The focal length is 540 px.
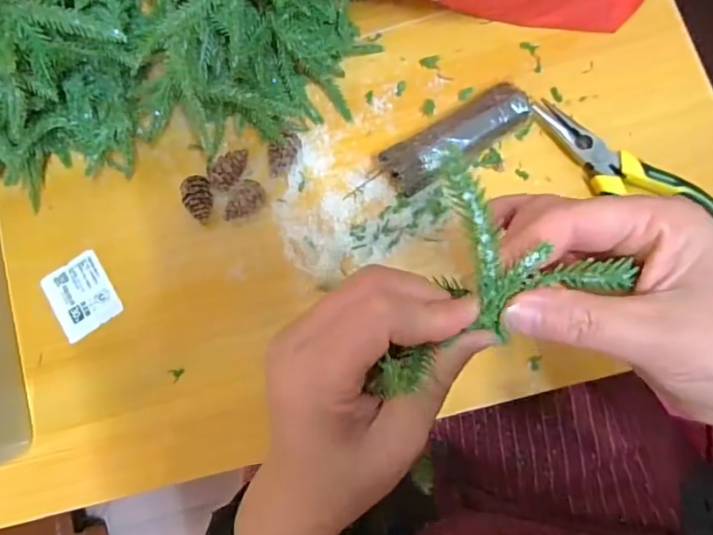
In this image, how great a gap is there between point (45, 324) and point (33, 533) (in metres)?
0.470

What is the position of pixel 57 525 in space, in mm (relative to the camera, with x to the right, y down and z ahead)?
(-427, 369, 760)

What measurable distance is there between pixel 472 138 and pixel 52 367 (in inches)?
14.03

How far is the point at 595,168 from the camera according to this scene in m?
0.390

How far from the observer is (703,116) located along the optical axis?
40.8 centimetres

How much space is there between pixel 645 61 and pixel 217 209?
13.36 inches

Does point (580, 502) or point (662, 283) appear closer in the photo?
point (662, 283)

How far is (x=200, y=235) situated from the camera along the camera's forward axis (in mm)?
414

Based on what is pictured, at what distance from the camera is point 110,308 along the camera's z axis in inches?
16.23

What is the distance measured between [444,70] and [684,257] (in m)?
0.287

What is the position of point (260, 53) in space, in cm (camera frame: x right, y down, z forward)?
(-7.0, -15.6, 39.4)

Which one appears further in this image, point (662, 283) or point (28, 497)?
point (28, 497)

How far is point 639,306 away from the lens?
0.182 meters

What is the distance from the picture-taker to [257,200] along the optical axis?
40.2 centimetres

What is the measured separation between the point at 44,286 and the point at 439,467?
34.9cm

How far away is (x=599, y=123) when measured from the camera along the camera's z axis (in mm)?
410

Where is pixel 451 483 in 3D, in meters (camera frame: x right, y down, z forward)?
(0.077, 0.177, 0.450)

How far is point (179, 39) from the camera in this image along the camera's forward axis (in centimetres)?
35.6

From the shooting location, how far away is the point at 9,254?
1.391 ft

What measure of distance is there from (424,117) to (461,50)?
0.063m
